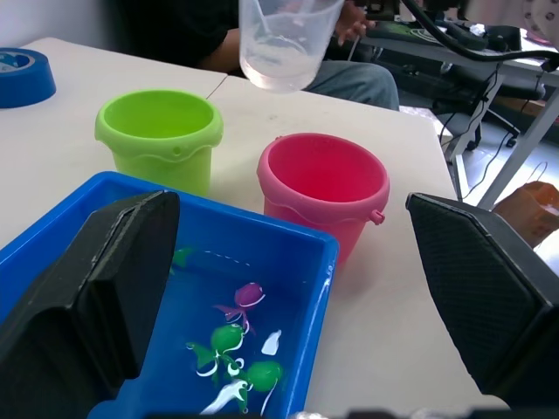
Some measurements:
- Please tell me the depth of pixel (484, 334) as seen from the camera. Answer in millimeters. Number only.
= 68
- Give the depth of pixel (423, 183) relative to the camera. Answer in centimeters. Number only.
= 48.2
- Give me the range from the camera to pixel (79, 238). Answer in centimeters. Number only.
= 6.6
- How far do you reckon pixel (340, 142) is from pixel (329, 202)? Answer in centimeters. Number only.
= 9.4
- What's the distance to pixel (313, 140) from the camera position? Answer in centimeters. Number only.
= 34.6
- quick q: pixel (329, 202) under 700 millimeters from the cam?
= yes
